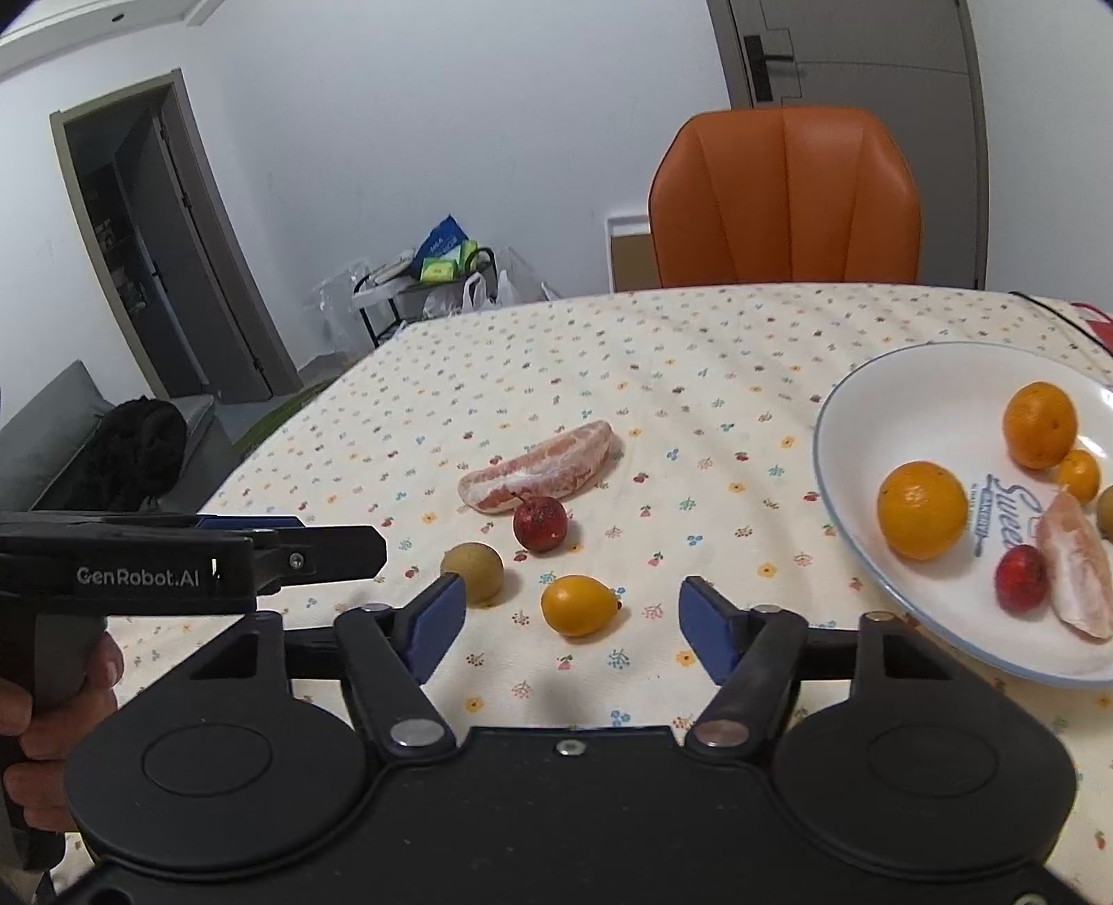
Question: Which side of the image, left or right, is farther from the white plate at (933,404)?
Answer: Left.

Question: Where should a robot be, left or right of the white plate at (933,404), to pull it away from the side edge of the picture it's nearest?
Answer: Left.

